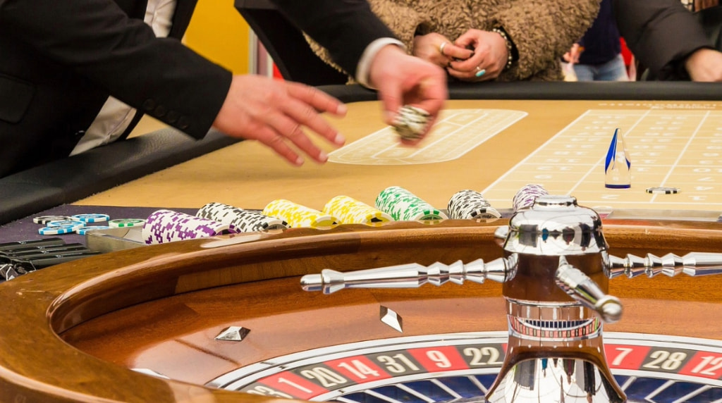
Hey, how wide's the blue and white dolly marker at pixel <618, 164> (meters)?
0.03
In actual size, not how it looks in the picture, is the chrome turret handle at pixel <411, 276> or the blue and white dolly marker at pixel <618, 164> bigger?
chrome turret handle
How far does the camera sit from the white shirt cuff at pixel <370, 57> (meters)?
2.14
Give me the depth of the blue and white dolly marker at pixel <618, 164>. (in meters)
1.91
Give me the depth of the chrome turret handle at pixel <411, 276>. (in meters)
1.01
